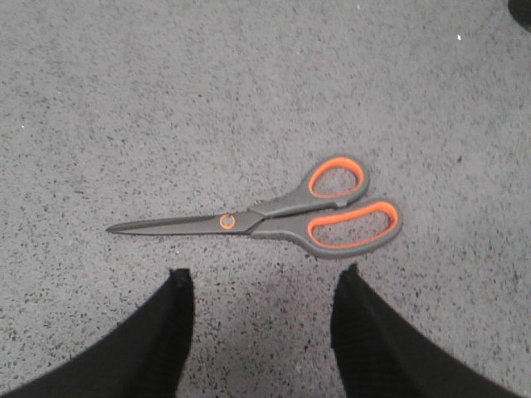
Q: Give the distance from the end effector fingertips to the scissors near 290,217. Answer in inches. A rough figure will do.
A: ~7 in.
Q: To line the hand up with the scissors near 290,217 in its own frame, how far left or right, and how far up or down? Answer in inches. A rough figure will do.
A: Right 1 in / down 2 in.
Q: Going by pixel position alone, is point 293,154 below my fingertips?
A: No.
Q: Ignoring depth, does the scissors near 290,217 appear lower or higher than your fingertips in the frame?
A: Higher.
